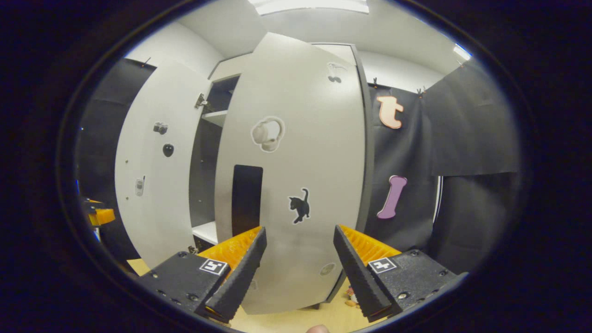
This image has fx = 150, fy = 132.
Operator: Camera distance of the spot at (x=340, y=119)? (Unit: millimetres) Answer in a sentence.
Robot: The camera sees the spot at (x=340, y=119) at a depth of 283 millimetres.
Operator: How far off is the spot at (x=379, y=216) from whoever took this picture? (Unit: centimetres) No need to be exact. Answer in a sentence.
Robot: Seen from the camera, the spot at (x=379, y=216) lies at a depth of 78 centimetres.
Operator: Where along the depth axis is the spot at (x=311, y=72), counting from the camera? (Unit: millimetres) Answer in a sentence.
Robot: The depth of the spot at (x=311, y=72) is 294 millimetres.
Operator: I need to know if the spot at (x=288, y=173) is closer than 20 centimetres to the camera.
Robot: no
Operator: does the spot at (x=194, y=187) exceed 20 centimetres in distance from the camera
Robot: yes
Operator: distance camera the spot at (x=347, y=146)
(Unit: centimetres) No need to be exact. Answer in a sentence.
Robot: In camera coordinates, the spot at (x=347, y=146) has a depth of 28 centimetres.
